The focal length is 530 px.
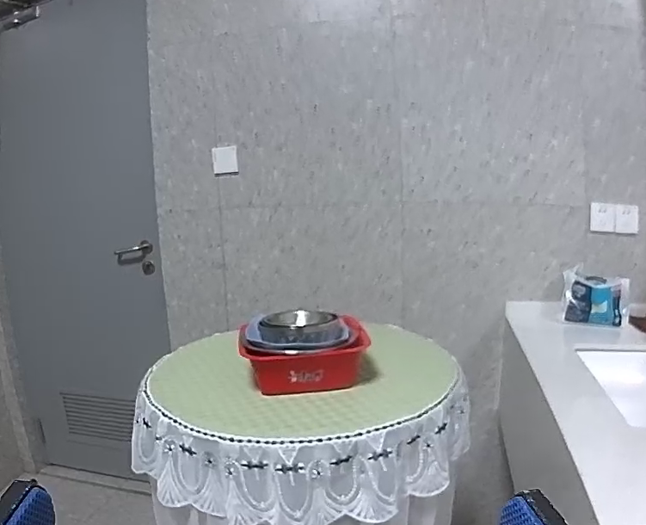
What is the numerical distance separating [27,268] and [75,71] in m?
0.79

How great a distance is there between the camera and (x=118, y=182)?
5.761 ft

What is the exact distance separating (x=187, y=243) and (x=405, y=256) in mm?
710

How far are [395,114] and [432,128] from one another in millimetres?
117

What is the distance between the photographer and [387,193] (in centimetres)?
162.6

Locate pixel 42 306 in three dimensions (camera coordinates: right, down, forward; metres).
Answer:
(-1.098, 0.155, 1.920)

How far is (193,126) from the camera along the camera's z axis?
167.0cm

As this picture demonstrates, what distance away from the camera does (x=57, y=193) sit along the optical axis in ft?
5.92

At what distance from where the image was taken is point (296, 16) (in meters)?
1.55

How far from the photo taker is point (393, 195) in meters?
1.63

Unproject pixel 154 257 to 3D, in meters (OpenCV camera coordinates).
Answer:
(-0.574, -0.022, 1.791)

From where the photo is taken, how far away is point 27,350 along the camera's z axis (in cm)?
197.7

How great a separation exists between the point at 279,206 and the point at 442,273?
54.3 cm

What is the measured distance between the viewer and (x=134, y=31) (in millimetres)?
1637

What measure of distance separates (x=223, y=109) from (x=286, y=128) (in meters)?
0.21

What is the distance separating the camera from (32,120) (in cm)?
176.6

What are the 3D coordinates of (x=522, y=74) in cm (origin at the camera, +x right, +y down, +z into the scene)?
(60.3, -57.5, 149.0)

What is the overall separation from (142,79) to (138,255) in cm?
60.6
